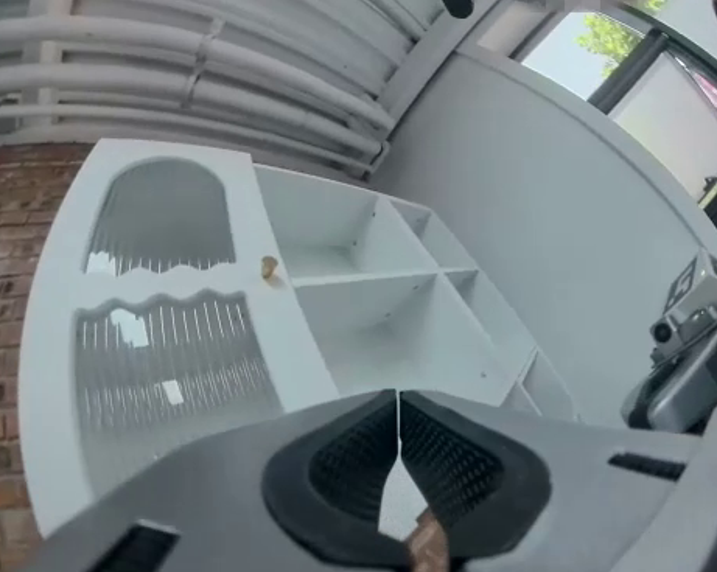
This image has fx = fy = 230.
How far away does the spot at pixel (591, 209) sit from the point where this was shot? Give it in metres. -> Around 0.632m.
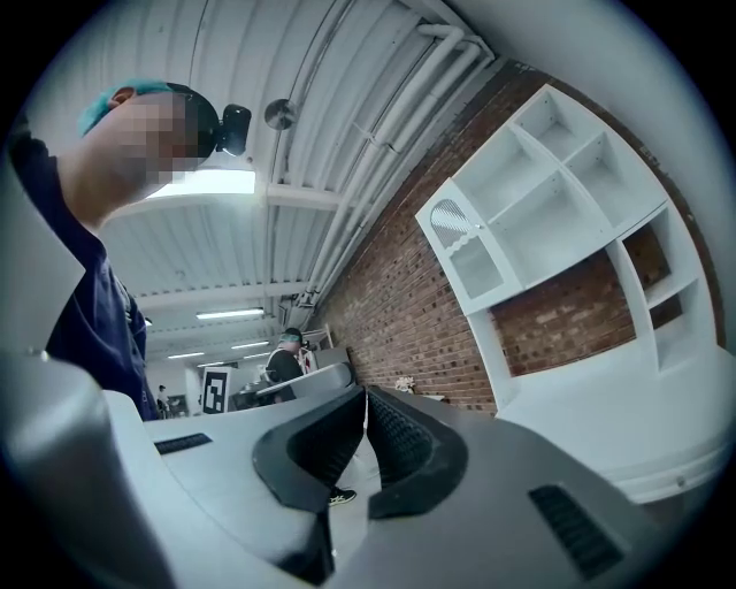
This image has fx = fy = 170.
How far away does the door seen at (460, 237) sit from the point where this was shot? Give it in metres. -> Around 0.764m.
